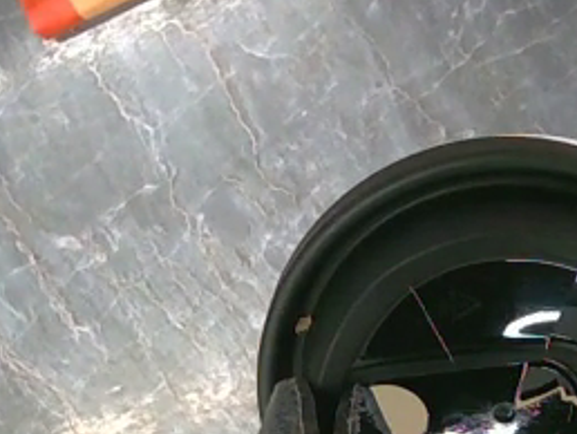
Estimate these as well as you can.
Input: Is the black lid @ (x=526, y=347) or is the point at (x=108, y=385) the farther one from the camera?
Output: The point at (x=108, y=385).
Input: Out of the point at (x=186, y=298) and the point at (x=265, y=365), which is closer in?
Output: The point at (x=265, y=365).
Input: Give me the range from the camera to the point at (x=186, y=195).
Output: 30.5cm.
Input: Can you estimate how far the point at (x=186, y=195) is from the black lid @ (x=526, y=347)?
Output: 18.1cm.
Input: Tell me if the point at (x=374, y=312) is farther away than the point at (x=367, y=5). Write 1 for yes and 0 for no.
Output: 0
